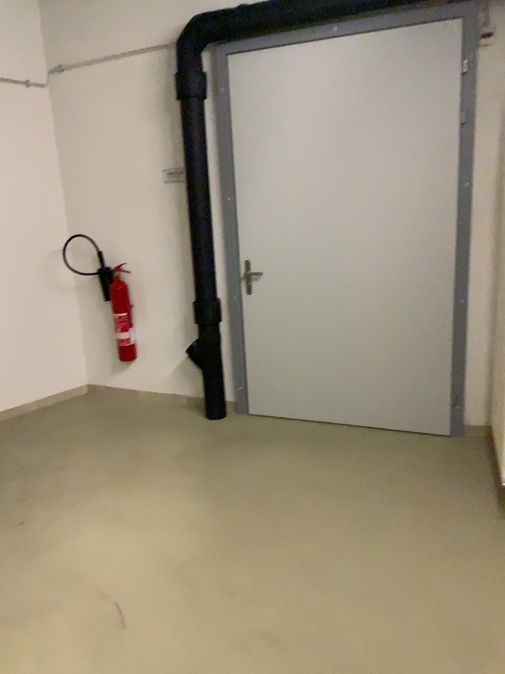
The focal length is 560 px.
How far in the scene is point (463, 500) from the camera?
2693mm

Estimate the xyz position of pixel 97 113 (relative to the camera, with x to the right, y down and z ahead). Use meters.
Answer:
(-1.10, -1.54, 3.99)

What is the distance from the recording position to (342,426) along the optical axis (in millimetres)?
3635

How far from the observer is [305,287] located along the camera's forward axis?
140 inches

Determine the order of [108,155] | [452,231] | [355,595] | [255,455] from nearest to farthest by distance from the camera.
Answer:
1. [355,595]
2. [452,231]
3. [255,455]
4. [108,155]

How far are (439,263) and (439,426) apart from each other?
3.26ft

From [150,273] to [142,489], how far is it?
1710 mm

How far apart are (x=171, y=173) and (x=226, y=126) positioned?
21.8 inches

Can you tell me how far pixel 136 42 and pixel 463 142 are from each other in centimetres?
222

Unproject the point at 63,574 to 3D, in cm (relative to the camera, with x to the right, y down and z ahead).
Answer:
(-79, 102, 234)

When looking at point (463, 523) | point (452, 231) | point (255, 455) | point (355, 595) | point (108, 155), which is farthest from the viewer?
point (108, 155)

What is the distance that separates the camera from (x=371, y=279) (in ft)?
11.1

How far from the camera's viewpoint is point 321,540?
246 centimetres

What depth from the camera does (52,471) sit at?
3248 millimetres

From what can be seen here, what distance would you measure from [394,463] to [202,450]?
1142 mm

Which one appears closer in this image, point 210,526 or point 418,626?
point 418,626

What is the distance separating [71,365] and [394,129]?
2.98 metres

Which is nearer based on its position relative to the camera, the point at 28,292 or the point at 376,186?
the point at 376,186

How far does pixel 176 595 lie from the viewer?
85.0 inches

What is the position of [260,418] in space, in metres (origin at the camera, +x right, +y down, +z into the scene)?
(0.06, 0.61, 3.86)

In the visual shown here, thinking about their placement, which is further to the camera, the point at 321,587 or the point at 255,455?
the point at 255,455

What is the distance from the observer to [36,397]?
427 centimetres

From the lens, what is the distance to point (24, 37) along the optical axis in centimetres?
391
